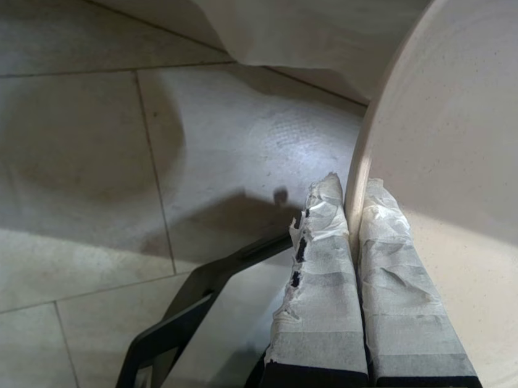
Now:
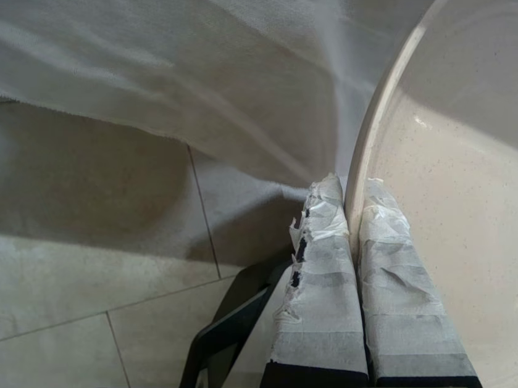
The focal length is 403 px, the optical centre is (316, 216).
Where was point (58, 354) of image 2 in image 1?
[1, 342]
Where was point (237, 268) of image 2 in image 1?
[193, 265]
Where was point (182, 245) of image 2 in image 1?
[137, 239]
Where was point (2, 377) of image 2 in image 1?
out of view
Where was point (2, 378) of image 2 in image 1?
out of view
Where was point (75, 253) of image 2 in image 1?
[23, 240]
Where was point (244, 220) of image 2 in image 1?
[204, 217]
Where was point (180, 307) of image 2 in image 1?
[132, 301]
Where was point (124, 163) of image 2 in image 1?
[79, 152]
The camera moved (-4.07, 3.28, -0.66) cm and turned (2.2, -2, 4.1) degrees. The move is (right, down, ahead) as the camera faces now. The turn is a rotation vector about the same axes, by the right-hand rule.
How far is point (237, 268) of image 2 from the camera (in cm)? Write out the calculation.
Match in image 1: (193, 265)
Lens distortion: small
Without the rotation = (193, 265) rotated by (-2.2, 2, -4.1) degrees = (212, 288)
Parallax in x = 212 - 237 = -25 px
Pixels from centre = 212 - 316 = -104 px
Depth = (focal length * move right - pixels from centre * move ahead) / parallax = (403 * (-4.07) - (-104) * (-0.66)) / (-25) = (-1640.21 - 68.64) / (-25) = -1708.85 / (-25) = 68.4 cm
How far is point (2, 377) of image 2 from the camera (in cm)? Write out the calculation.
Match in image 1: out of view, so can't triangulate
Depth by eye ≈ 58.6 cm
